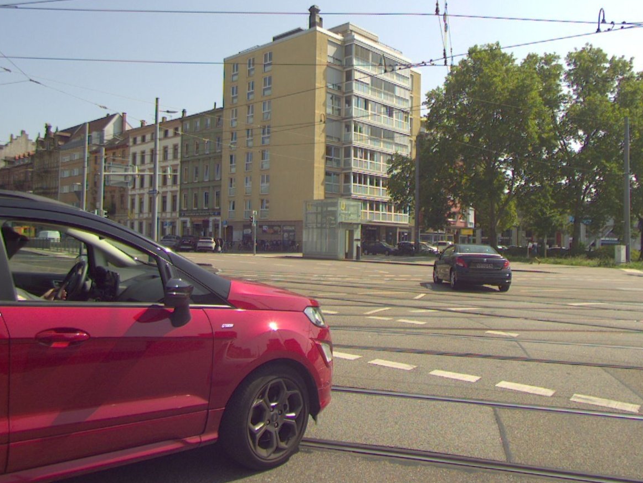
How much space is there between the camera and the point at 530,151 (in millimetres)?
49679

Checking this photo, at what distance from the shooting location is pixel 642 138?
48.2 m

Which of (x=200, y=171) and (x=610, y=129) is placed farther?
(x=200, y=171)

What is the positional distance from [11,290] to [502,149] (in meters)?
54.2

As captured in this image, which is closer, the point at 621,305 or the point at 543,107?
the point at 621,305

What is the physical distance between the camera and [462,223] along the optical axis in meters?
81.2

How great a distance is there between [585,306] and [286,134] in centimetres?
4936

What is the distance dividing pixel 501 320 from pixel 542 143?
145 feet

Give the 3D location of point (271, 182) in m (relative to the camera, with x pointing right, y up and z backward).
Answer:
(-5.62, 6.31, -60.41)

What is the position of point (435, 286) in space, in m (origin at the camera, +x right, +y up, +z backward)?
(3.25, -1.25, -15.97)

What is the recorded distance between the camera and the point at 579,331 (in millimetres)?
8748

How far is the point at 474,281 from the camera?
60.4 ft

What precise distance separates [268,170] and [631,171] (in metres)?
34.9

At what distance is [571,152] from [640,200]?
784cm

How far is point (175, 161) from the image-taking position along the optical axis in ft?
240

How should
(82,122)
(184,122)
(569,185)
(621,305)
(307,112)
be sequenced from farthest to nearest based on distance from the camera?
(184,122), (307,112), (569,185), (82,122), (621,305)

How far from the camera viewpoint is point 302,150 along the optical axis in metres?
57.2

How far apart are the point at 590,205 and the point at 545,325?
152ft

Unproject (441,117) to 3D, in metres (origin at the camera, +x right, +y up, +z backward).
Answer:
(13.02, 12.99, -59.91)

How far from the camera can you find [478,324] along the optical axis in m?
9.18

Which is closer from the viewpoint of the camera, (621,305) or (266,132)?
(621,305)

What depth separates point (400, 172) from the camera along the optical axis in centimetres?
5463

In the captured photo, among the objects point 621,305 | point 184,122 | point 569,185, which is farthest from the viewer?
point 184,122
